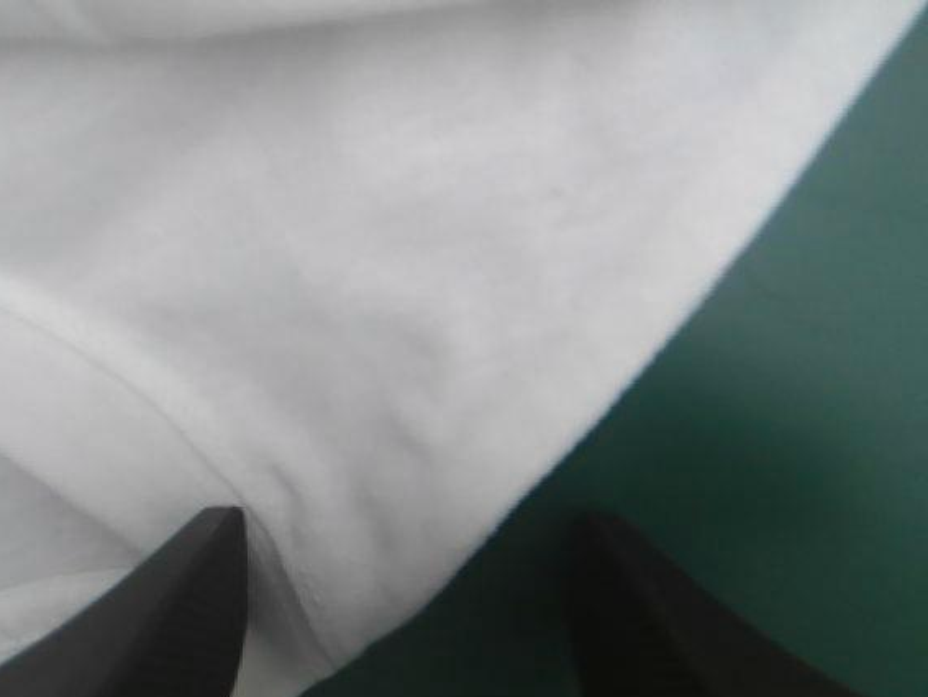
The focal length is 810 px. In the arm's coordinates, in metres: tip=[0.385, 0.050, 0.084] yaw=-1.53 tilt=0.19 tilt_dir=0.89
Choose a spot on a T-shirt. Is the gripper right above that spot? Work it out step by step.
T-shirt: at (373, 246)
Spot straight below the gripper: (414, 552)
Gap right in the picture ≈ -0.007 m
Gap up in the picture ≈ 0.048 m
Picture right, in the arm's axes = (cos(yaw), sin(yaw)) = (cos(-1.53), sin(-1.53)) = (0.041, -0.999)
Picture up, in the arm's axes = (-sin(yaw), cos(yaw)) = (0.999, 0.041)
Move = gap right * picture right + gap up * picture up = -0.007 * (0.041, -0.999) + 0.048 * (0.999, 0.041) = (0.048, 0.009) m
Goal = tip + move = (0.385, 0.050) + (0.048, 0.009) = (0.433, 0.059) m
Length of the move = sqrt(0.048^2 + 0.009^2) = 0.049 m
Lined up (within 0.02 m)? 0.049 >= 0.02, so no
